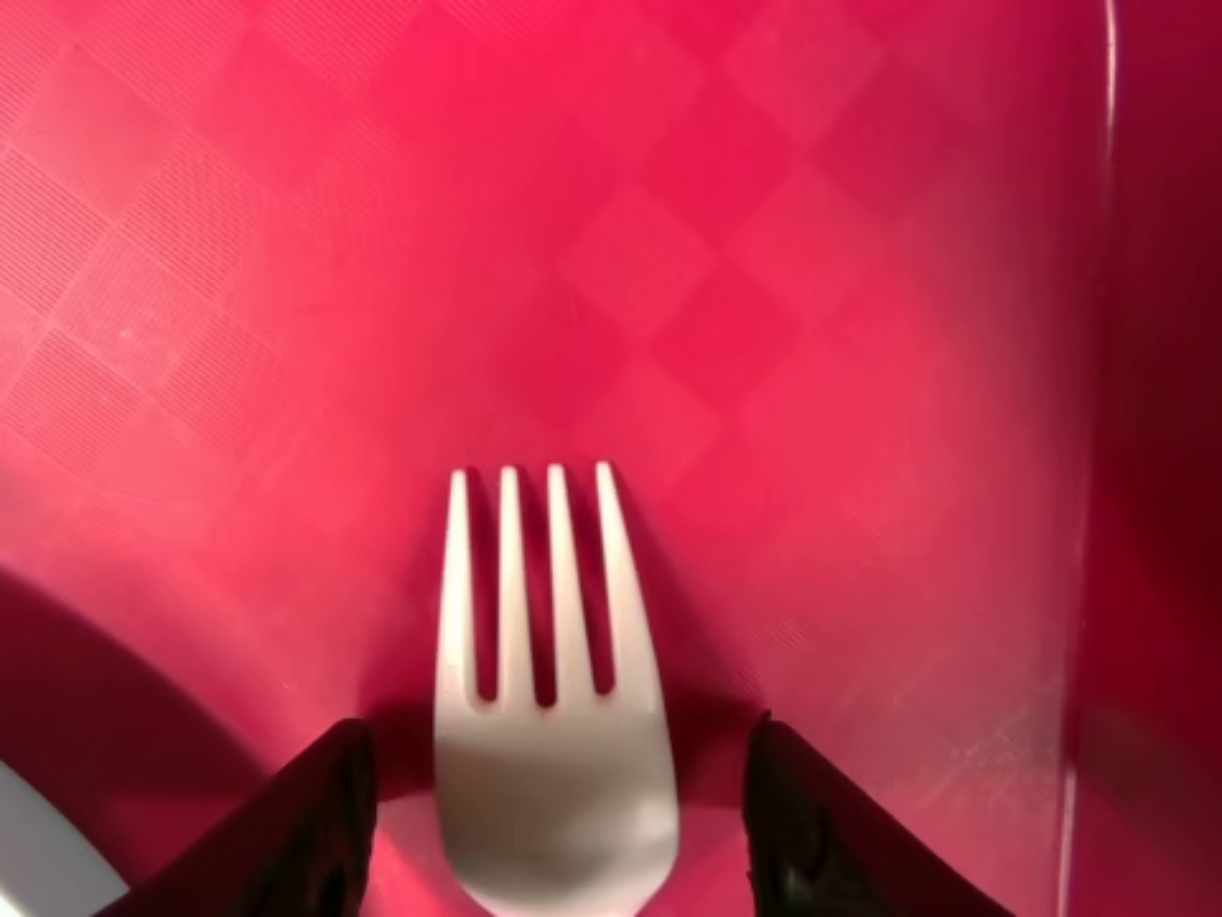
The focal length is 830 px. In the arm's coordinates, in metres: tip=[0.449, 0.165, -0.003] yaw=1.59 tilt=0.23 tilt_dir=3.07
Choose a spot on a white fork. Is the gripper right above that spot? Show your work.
White fork: at (558, 813)
Spot straight below the gripper: (558, 759)
Offset right in the picture ≈ 0.000 m
Offset up in the picture ≈ -0.002 m
Picture right, in the arm's axes = (cos(yaw), sin(yaw)) = (cos(1.59), sin(1.59)) = (-0.019, 1.000)
Picture up, in the arm's axes = (-sin(yaw), cos(yaw)) = (-1.000, -0.019)
Move = offset right × picture right + offset up × picture up = 0.000 × (-0.019, 1.000) + (-0.002) × (-1.000, -0.019) = (0.002, 0.000) m
Target = tip + move = (0.449, 0.165) + (0.002, 0.000) = (0.451, 0.165) m
Length of the move = √(0.002² + 0.000²) = 0.002 m
Lined up (within 0.02 m)? 0.002 < 0.02, so yes
